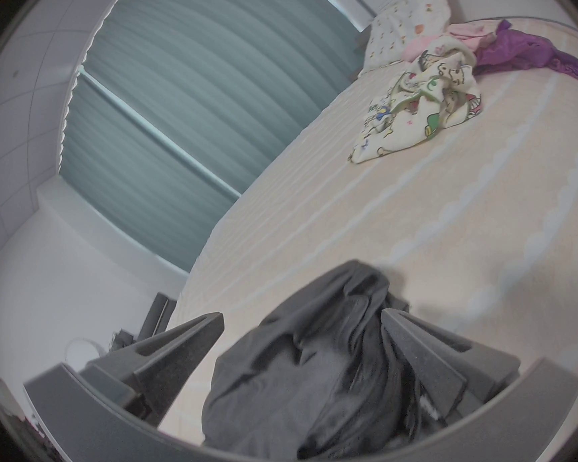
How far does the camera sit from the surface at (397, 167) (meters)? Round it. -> 0.20
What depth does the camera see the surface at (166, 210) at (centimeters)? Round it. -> 171
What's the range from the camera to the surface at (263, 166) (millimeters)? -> 1500
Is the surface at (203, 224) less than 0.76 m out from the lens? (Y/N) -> N
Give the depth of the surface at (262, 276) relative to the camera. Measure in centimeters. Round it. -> 32
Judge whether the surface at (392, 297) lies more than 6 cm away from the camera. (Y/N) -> Y
